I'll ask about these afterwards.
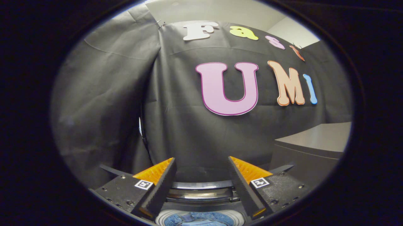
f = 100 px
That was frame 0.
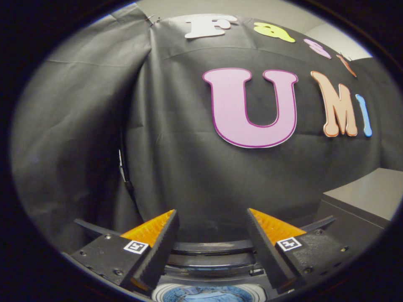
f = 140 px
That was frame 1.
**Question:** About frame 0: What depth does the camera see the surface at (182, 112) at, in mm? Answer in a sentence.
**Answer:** The surface at (182, 112) is at a depth of 455mm.

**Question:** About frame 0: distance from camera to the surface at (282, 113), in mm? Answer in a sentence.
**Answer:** The surface at (282, 113) has a depth from the camera of 425mm.

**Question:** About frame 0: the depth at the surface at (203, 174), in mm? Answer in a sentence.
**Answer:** Relative to the camera, the surface at (203, 174) sits at a depth of 432mm.

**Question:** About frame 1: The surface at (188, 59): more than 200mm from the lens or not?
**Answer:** Yes.

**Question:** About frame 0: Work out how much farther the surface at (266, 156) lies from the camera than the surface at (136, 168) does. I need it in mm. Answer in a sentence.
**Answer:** The surface at (266, 156) is more remote from the camera than the surface at (136, 168) by 120mm.

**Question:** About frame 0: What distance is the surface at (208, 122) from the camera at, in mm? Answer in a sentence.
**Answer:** In camera coordinates, the surface at (208, 122) has a depth of 450mm.

